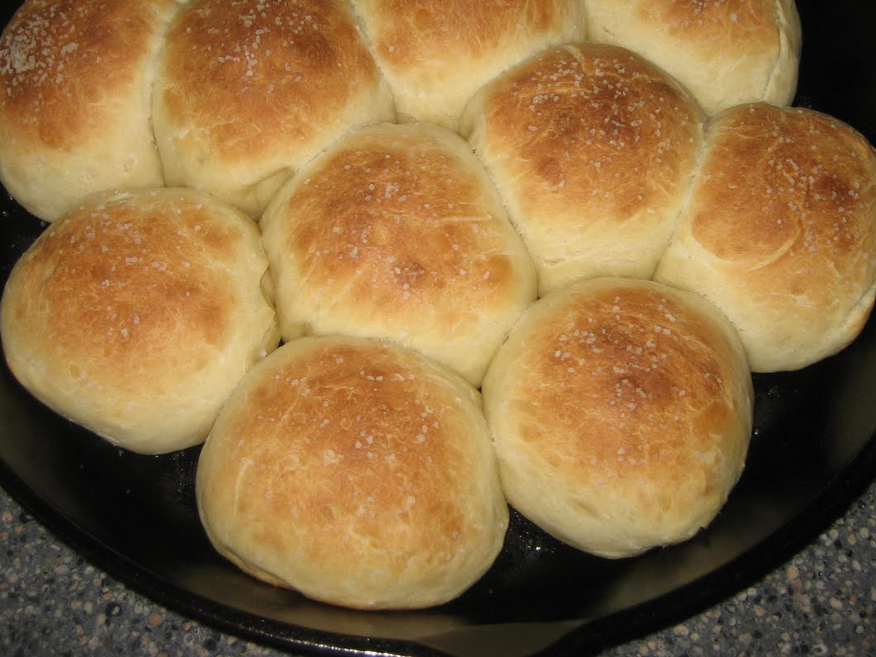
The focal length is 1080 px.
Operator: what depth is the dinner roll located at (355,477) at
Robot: Approximately 10.9 inches
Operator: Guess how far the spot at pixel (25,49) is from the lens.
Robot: Approximately 13.0 inches
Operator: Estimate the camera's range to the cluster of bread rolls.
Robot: Approximately 12.0 inches
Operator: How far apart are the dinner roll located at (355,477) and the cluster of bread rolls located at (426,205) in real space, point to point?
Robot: Approximately 3.0 inches
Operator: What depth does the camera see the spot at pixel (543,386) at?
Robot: Approximately 11.6 inches
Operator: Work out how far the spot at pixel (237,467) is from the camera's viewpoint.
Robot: Approximately 11.2 inches
